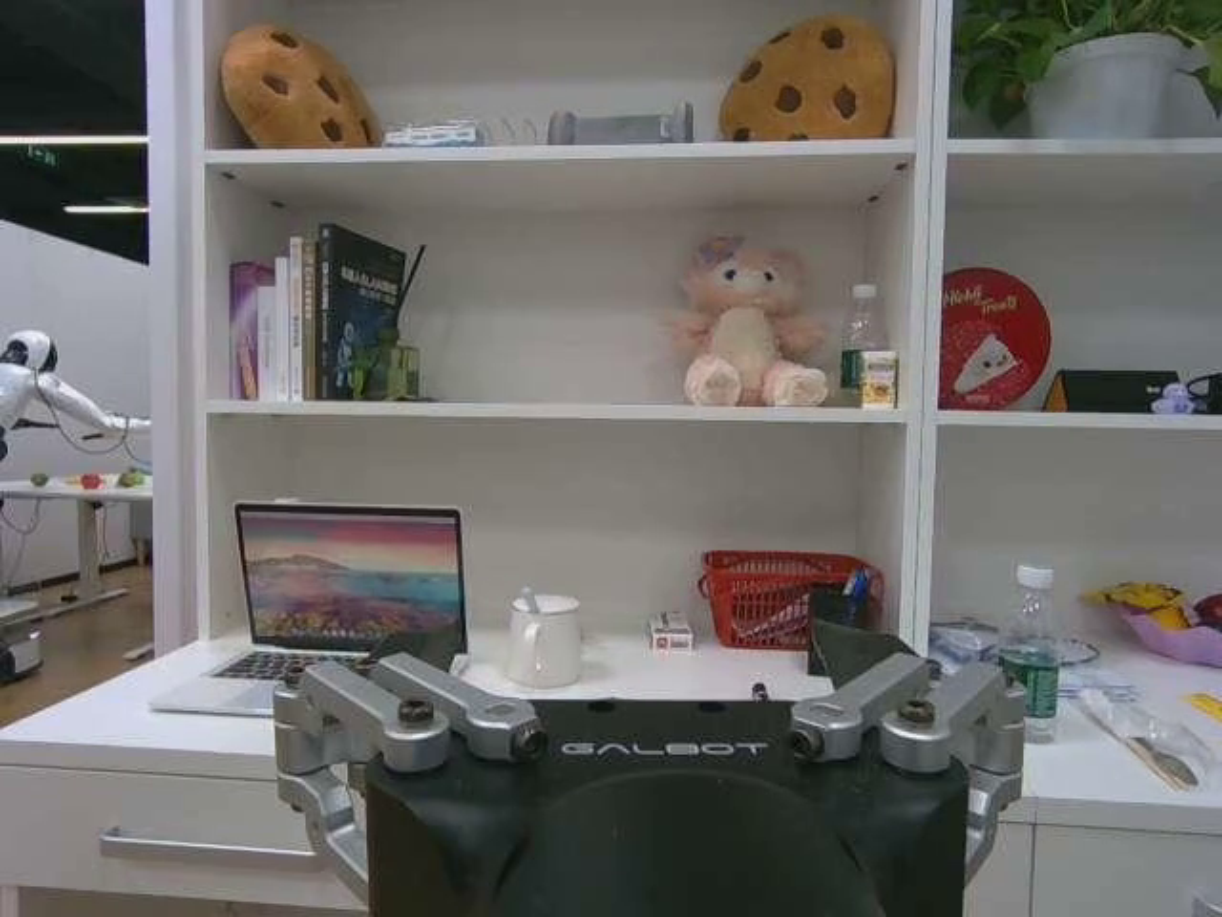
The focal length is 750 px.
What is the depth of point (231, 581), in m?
1.122
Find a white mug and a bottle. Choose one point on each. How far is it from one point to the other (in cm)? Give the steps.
White mug: at (545, 639), depth ≈ 89.7 cm
Bottle: at (1028, 650), depth ≈ 75.7 cm
Gap in the image plane ≈ 50.3 cm
Depth gap = 89.7 - 75.7 = 14.0 cm
Straight-line distance = √(gap in the image plane² + depth gap²) = √(50.3² + 14.0²) = 52.2 cm
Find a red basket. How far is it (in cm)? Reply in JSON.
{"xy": [757, 591], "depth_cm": 105.5}
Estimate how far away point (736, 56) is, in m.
1.192
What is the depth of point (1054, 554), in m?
1.188
